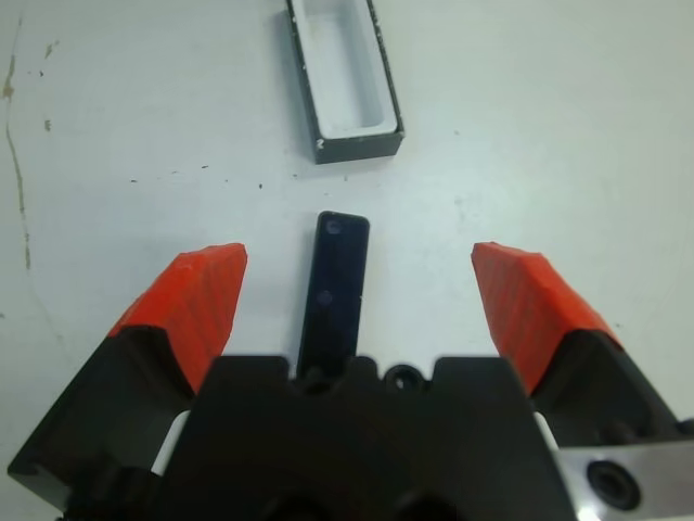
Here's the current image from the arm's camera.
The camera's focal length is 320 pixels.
Subtracting the depth of point (598,367) from that of point (409,59) gives 128 millimetres.
Subtracting the depth of point (28,135) from that of point (659,342) gives 27 millimetres.
In this image, the depth of point (37,390) is roughly 147 millimetres.
